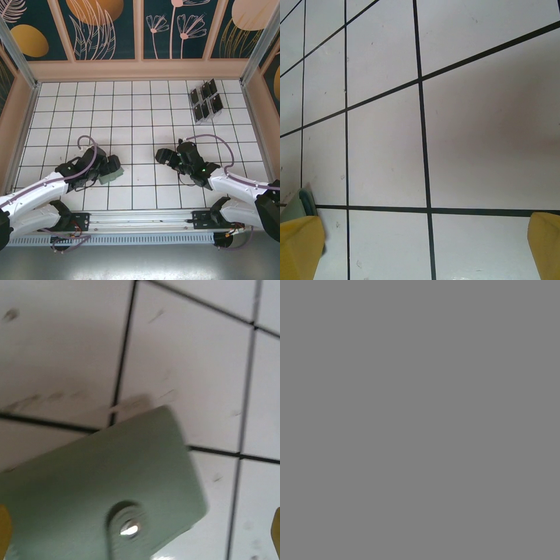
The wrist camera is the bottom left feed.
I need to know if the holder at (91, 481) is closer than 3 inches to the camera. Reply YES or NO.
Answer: NO
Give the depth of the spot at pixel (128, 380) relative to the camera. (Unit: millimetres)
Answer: 160 millimetres
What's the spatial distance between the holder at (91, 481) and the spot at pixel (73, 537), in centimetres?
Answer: 2.7 centimetres
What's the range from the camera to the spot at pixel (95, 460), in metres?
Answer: 0.132 metres
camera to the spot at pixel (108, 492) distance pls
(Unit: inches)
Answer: 5.2 inches
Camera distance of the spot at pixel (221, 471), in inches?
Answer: 7.3 inches
